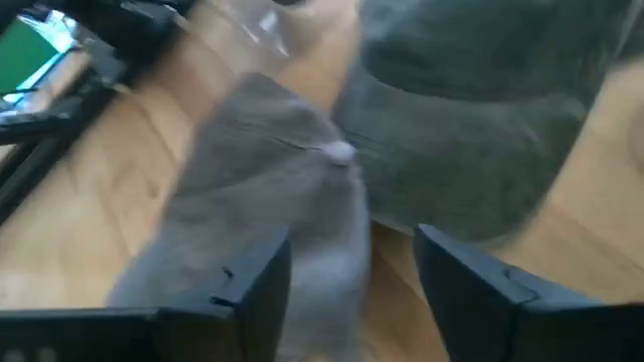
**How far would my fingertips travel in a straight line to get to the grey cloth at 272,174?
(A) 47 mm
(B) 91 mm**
(B)

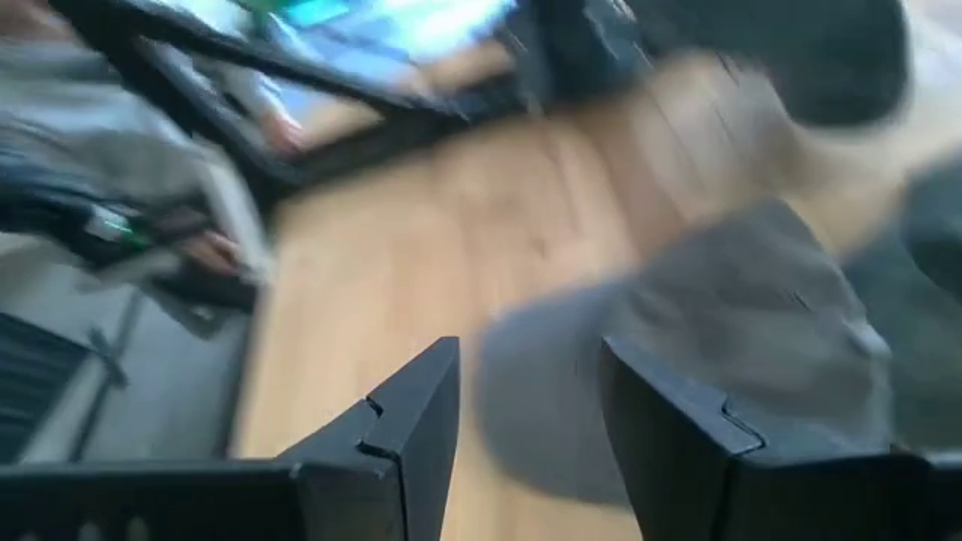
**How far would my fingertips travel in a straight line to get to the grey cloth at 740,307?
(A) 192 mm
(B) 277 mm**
(A)

